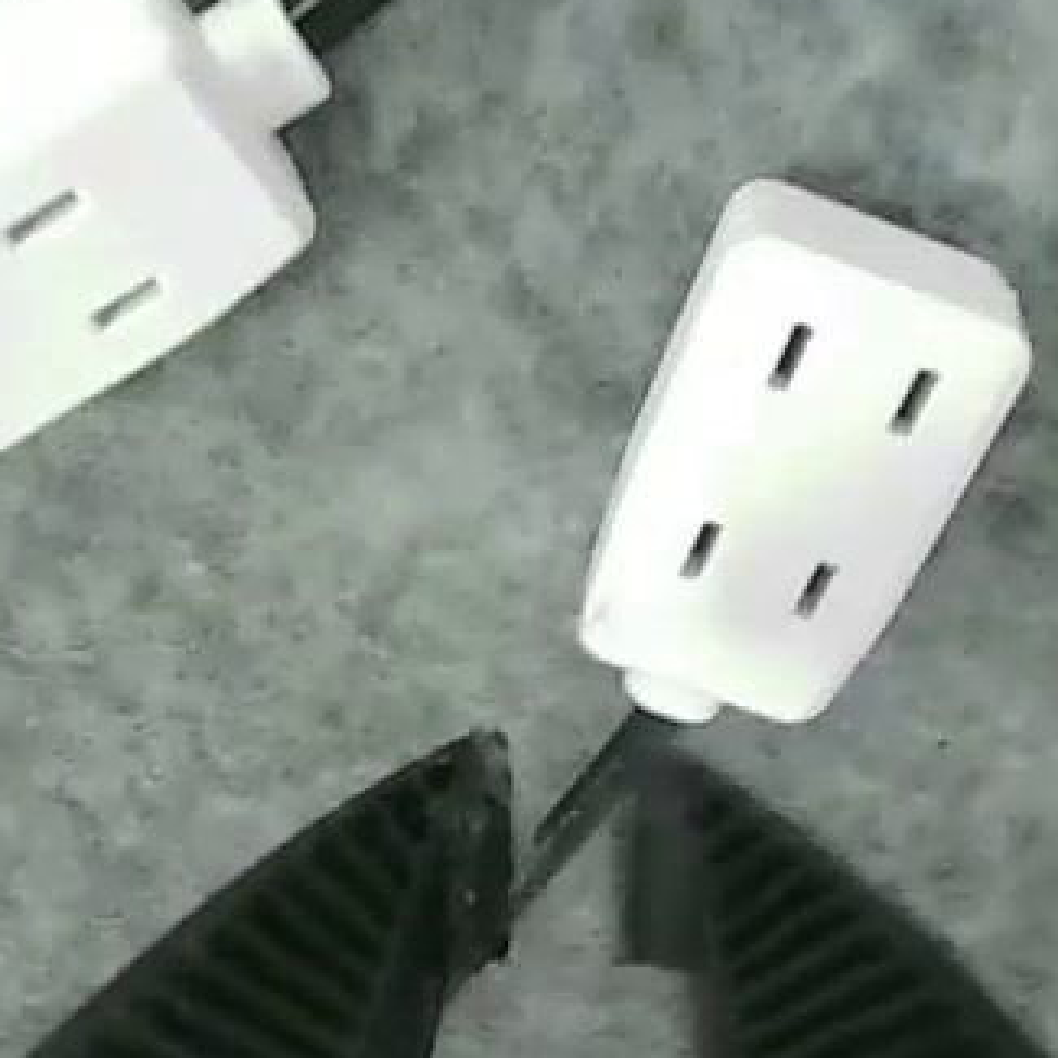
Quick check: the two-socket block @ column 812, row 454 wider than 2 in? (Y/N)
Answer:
N
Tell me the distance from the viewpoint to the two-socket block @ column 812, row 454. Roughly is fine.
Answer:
Close to 0.14 m.
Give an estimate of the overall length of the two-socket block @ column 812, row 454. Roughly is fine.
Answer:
Around 0.06 m, longest side.
